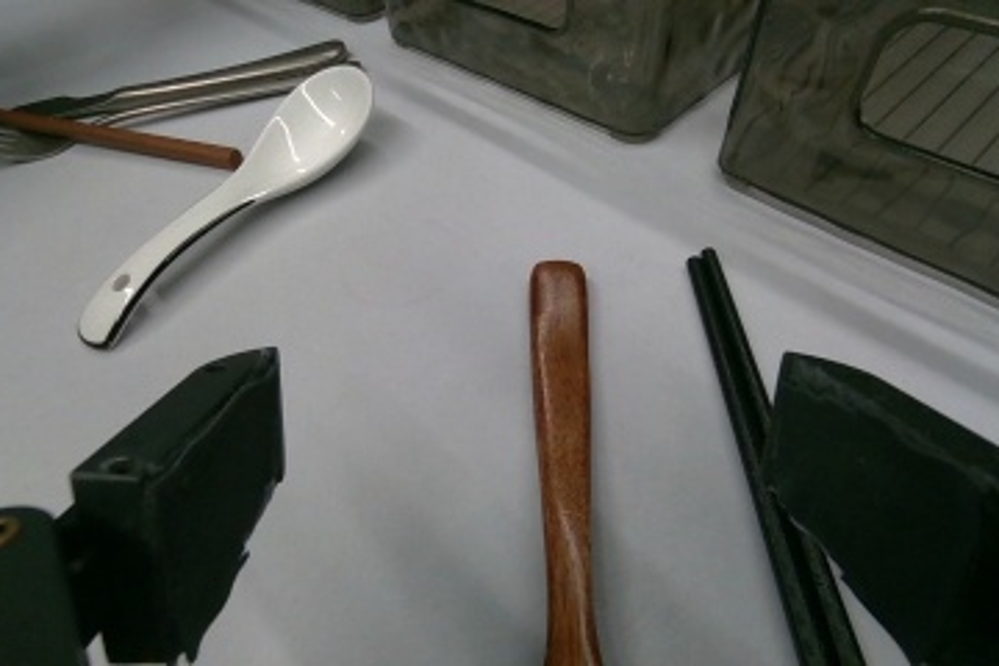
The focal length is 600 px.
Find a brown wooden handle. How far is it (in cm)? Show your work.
Pixel: (561, 403)
Opposite edges: (540, 464), (590, 462)
Size in the image = √((590 - 540)² + (464 - 462)²) = 50 px
True size ≈ 1.1 cm
Depth = focal length · true size / size in the image = 600 · 1.1 / 50 = 13.2 cm
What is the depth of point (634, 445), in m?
0.141
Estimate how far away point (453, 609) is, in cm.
12.3
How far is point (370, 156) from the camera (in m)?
0.229
